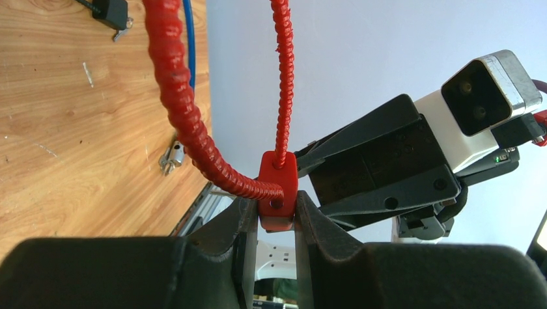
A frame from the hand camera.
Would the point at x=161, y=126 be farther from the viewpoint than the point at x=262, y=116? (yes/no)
no
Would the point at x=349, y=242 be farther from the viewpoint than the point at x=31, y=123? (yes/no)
no
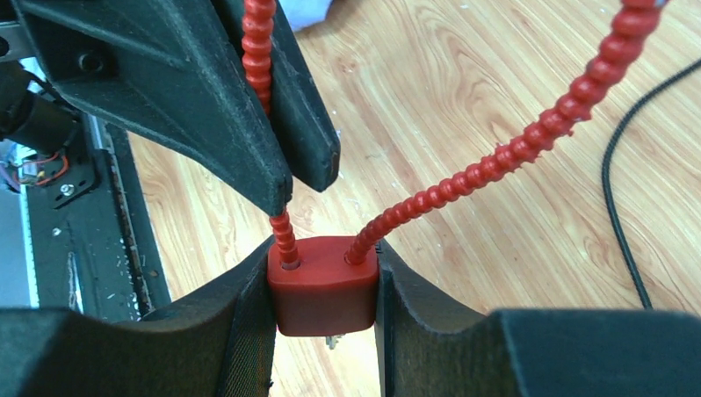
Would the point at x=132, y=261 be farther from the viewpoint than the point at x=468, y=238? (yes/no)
yes
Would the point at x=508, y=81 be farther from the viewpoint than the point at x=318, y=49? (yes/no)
no
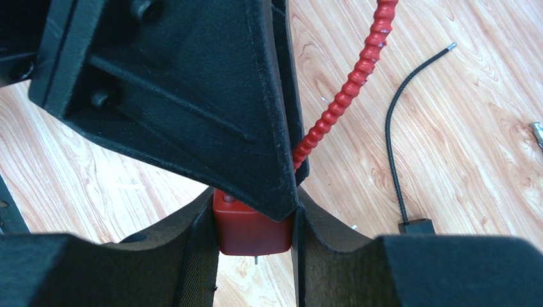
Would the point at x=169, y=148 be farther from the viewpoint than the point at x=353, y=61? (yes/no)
no
